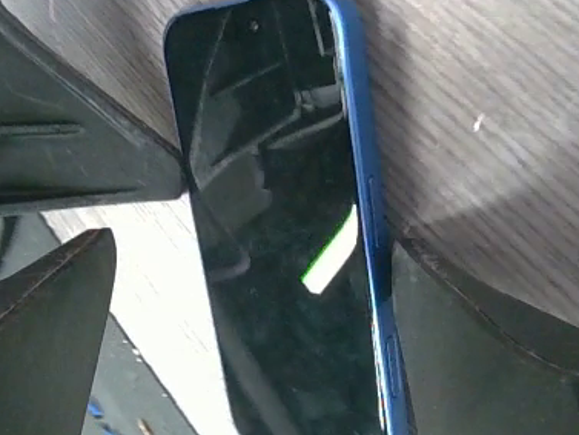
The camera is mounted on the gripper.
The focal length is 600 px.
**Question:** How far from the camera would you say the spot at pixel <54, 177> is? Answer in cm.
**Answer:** 17.4

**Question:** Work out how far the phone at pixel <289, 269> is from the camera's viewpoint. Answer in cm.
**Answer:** 16.9

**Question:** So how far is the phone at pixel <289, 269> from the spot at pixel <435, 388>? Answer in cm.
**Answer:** 6.4

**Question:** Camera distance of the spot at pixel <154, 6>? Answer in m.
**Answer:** 0.184

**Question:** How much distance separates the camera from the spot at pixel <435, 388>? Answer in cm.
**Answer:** 11.4

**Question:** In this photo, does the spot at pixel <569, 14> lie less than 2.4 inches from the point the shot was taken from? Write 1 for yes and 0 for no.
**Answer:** 0

